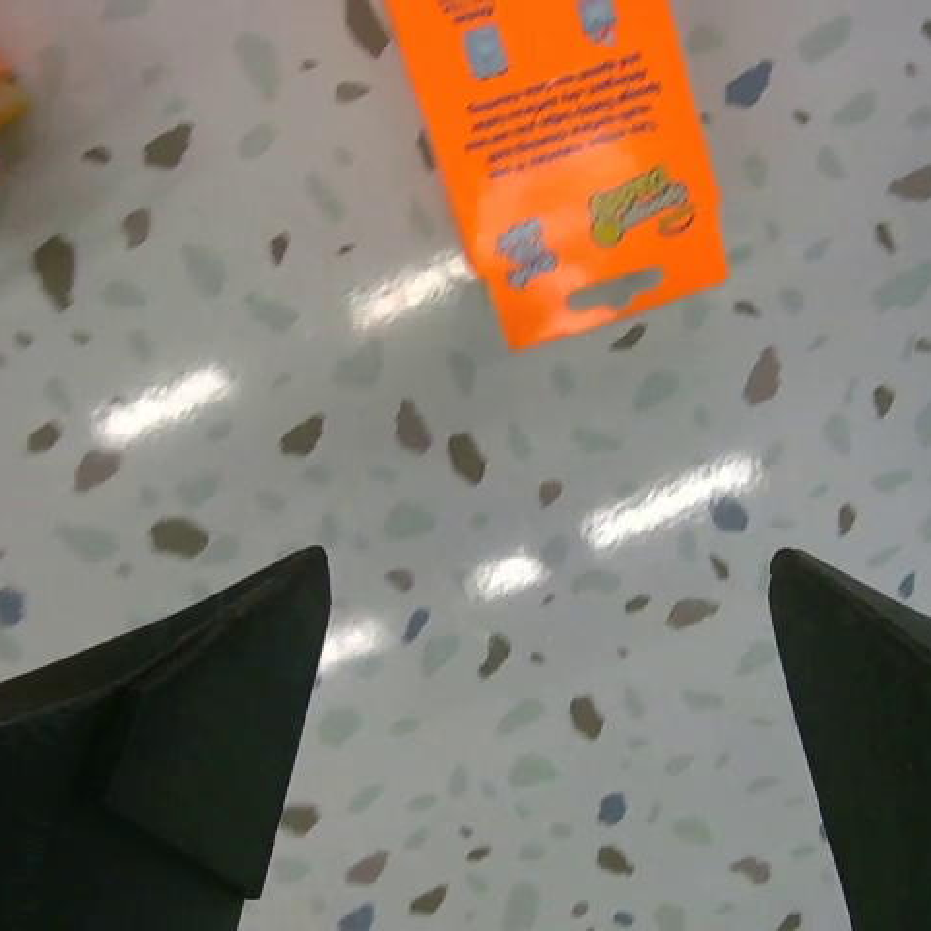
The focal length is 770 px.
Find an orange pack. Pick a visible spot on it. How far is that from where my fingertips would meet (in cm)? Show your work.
Where the fingertips would meet: at (547, 569), depth ≈ 14.9 cm
Orange pack: at (559, 101), depth ≈ 19.9 cm
Ahead = object depth - fingertip depth = 19.9 - 14.9 = 5.0 cm
Right of the fingertips ≈ 0.3 cm
Down from the fingertips ≈ -11.7 cm
Total distance = √(ahead² + right² + down²) = √(5.0² + 0.3² + (-11.7)²) = 12.7 cm
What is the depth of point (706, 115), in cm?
26.7
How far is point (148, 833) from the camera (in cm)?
8.4
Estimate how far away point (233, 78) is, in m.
0.253
